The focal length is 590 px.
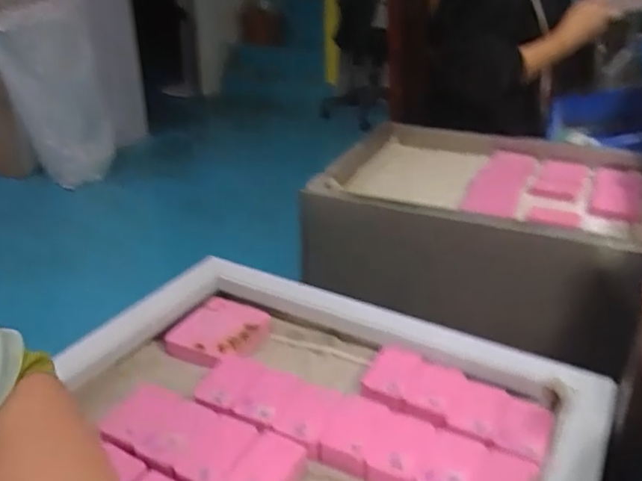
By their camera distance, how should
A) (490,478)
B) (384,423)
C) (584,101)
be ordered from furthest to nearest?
(584,101) → (384,423) → (490,478)

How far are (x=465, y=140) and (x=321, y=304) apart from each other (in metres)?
0.539

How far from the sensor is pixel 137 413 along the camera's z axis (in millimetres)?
556

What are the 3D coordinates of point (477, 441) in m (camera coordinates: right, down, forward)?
(0.142, 0.182, 0.536)

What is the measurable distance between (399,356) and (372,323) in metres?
0.055

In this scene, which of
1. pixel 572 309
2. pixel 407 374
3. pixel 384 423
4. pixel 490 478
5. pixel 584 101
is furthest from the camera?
pixel 584 101

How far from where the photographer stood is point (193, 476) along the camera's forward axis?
1.642 feet

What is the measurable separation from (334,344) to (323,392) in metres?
0.115

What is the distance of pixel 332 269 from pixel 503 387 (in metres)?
0.400

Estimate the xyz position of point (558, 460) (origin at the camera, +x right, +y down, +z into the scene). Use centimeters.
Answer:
(20.3, 18.8, 50.7)

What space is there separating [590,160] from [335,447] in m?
0.737

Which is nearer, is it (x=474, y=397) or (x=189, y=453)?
(x=189, y=453)

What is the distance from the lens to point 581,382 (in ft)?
1.883

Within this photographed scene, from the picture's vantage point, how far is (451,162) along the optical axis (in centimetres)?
110.7

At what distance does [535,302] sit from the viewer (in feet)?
2.775

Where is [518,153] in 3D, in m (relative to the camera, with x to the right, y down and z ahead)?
(0.348, -0.154, 1.047)

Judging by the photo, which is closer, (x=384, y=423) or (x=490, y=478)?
(x=490, y=478)

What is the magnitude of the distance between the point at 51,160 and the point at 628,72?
6.938 ft

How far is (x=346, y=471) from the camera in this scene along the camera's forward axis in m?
0.530

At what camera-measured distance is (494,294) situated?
87.5 centimetres

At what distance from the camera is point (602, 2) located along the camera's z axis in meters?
1.045

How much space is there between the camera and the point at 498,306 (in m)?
0.885

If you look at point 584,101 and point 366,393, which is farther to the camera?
point 584,101
